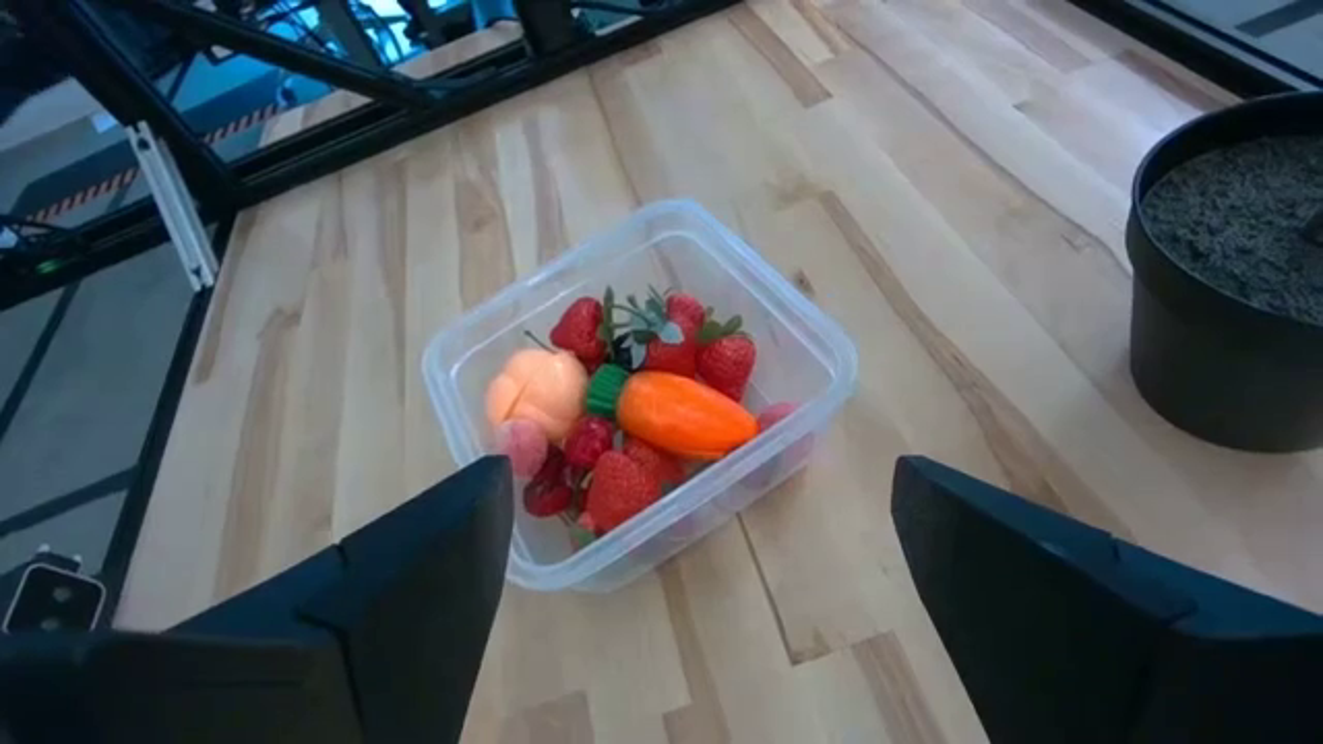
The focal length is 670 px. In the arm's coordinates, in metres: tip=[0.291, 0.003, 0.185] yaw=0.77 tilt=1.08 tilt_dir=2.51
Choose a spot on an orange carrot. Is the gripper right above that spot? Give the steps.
Orange carrot: at (668, 410)
Where the gripper would land: (840, 736)
Error right in the picture ≈ -0.055 m
Error up in the picture ≈ 0.136 m
Picture right, in the arm's axes = (cos(yaw), sin(yaw)) = (cos(0.77), sin(0.77)) = (0.718, 0.696)
Picture up, in the arm's axes = (-sin(yaw), cos(yaw)) = (-0.696, 0.718)
Move = error right × picture right + error up × picture up = -0.055 × (0.718, 0.696) + 0.136 × (-0.696, 0.718) = (-0.134, 0.059) m
New position = tip + move = (0.291, 0.003) + (-0.134, 0.059) = (0.157, 0.062) m
Distance to move = √((-0.134)² + 0.059²) = 0.146 m
Lined up (within 0.02 m)? 0.146 ≥ 0.02, so no
